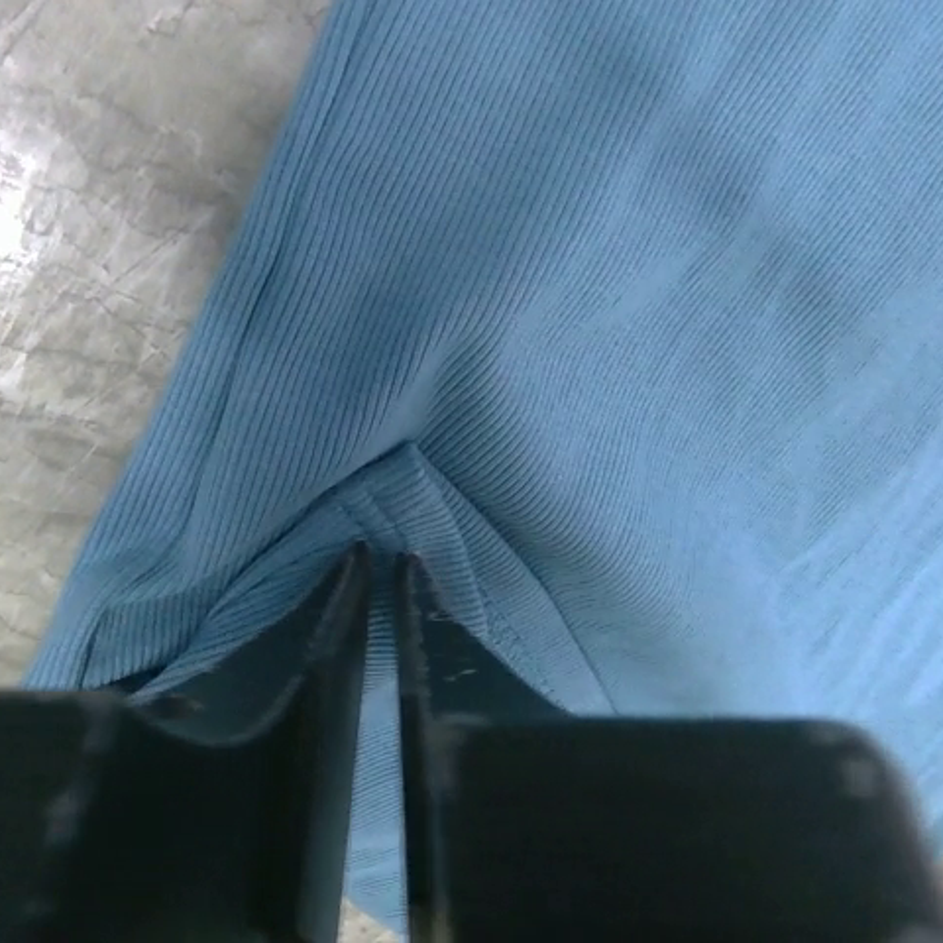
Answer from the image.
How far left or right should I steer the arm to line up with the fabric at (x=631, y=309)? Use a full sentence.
Laterally, the fabric at (x=631, y=309) lies away from the gripper tips by 1.8 inches to the right.

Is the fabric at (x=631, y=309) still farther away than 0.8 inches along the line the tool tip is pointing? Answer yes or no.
Yes

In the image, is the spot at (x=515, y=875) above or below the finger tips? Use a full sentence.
In the image, the spot at (x=515, y=875) is below the finger tips.

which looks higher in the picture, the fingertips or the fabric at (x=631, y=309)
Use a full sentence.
In the picture, the fabric at (x=631, y=309) appears higher than the fingertips.

